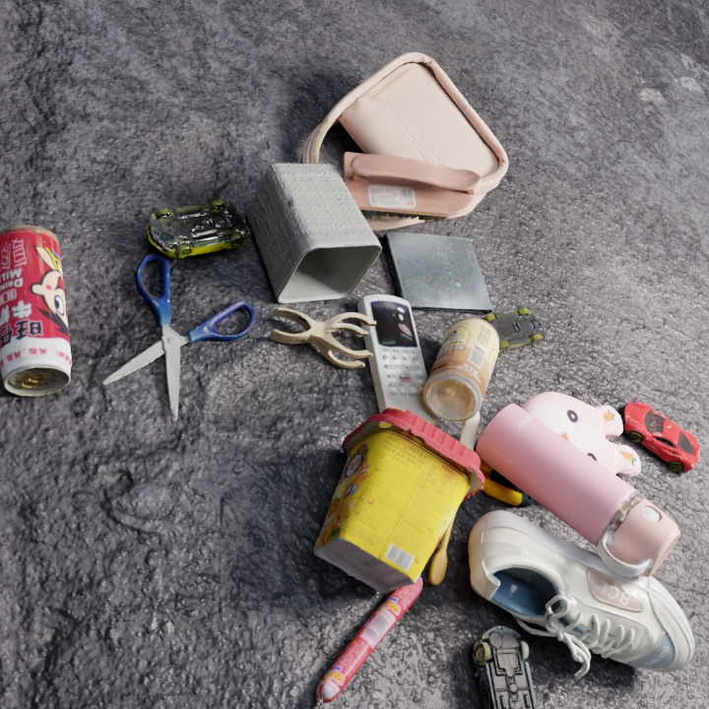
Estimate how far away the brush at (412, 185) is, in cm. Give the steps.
Opposite edges: (343, 179), (481, 195)
Real size across the view: about 14.6 cm
Size in the image = sqrt((481 - 343)^2 + (195 - 179)^2) = 139 px
Focal length: about 900 px
Distance = focal length * real size / size in the image = 900 * 14.6 / 139 = 94.5 cm
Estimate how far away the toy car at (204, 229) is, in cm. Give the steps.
Opposite edges: (147, 237), (246, 222)
Real size across the view: about 9.6 cm
Size in the image = sqrt((246 - 147)^2 + (237 - 222)^2) = 100 px
Distance = focal length * real size / size in the image = 900 * 9.6 / 100 = 86.4 cm
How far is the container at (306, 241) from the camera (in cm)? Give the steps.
Opposite edges: (314, 164), (314, 301)
Real size across the view: about 13.7 cm
Size in the image = 301 - 164 = 137 px
Distance = focal length * real size / size in the image = 900 * 13.7 / 137 = 90.0 cm
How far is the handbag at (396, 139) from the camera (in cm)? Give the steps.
Opposite edges: (358, 84), (466, 215)
Real size across the view: about 19.4 cm
Size in the image = sqrt((466 - 358)^2 + (215 - 84)^2) = 170 px
Distance = focal length * real size / size in the image = 900 * 19.4 / 170 = 102.7 cm
